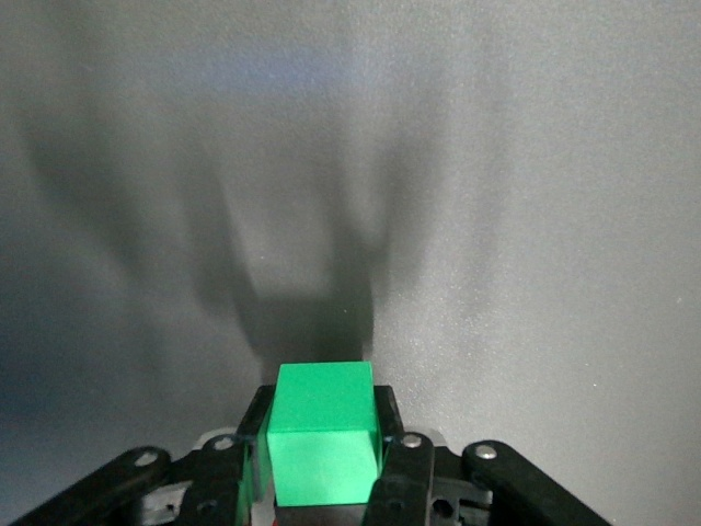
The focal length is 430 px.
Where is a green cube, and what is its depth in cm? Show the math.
Pixel: (322, 430)
Endpoints: (320, 363), (325, 504)
Size in pixels = √((325 − 320)² + (504 − 363)²) = 141 px
Real size ≈ 4.7 cm
Distance from the camera = focal length × real size / size in pixels = 430 × 4.7 / 141 = 14.3 cm
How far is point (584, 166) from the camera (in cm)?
14.9
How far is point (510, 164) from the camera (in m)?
0.15
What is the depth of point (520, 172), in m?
0.15
